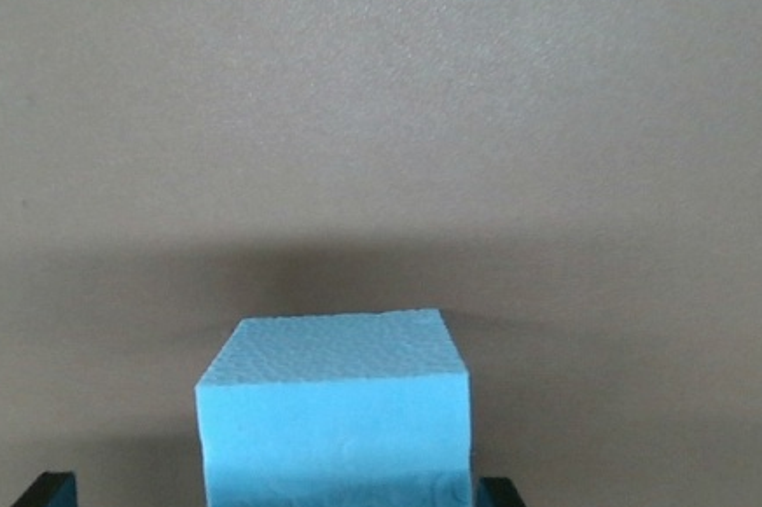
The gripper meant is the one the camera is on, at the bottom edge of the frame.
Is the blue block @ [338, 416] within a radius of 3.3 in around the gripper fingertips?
yes
